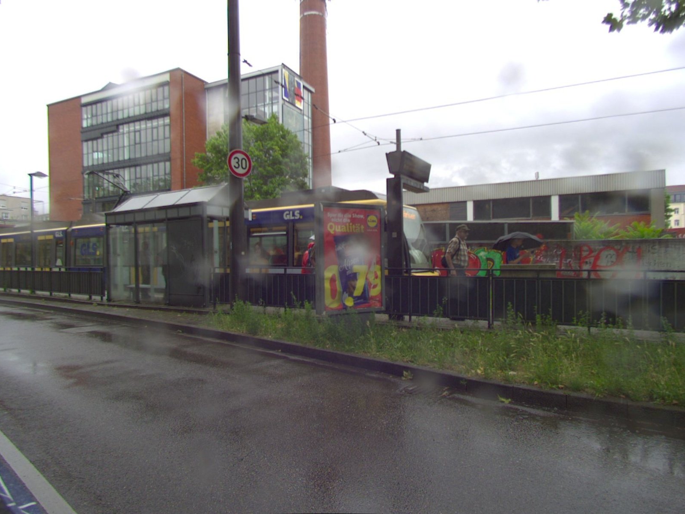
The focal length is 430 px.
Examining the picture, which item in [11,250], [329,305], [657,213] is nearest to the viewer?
[329,305]

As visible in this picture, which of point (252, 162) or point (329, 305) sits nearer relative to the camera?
point (329, 305)

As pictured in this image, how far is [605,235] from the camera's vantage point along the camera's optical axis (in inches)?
644

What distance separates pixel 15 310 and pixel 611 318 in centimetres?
1624

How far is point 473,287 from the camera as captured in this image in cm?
733

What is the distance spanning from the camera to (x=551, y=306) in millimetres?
6833

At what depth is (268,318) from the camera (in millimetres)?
8584

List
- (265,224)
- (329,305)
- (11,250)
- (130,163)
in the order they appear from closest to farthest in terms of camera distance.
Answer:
1. (329,305)
2. (265,224)
3. (11,250)
4. (130,163)

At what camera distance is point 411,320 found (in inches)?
307

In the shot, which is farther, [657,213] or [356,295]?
[657,213]

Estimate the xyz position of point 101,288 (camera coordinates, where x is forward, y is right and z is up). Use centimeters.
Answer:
(1267, -725, -92)

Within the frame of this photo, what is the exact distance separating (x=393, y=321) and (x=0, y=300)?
15.9 metres

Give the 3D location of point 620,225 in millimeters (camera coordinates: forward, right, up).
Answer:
(20338, 13013, 1457)

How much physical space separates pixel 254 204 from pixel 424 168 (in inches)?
246

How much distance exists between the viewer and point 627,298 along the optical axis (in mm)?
6358

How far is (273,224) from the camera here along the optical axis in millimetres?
12550

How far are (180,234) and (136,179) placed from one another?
110 feet

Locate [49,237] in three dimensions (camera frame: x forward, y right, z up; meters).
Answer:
(19.50, -13.62, 0.89)

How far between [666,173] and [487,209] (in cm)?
770

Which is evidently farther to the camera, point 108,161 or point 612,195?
point 108,161

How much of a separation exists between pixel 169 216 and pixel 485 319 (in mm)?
8160

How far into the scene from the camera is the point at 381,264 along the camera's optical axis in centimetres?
764

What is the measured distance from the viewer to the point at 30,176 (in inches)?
618
